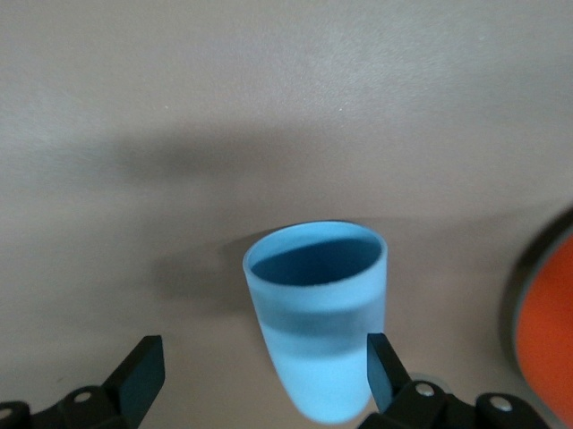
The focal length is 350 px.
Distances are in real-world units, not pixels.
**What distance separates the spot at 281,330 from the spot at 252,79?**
About 0.139 metres.

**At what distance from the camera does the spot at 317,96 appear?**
About 0.198 metres.

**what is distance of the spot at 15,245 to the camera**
About 0.223 metres.

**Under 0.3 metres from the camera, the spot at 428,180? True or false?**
True.

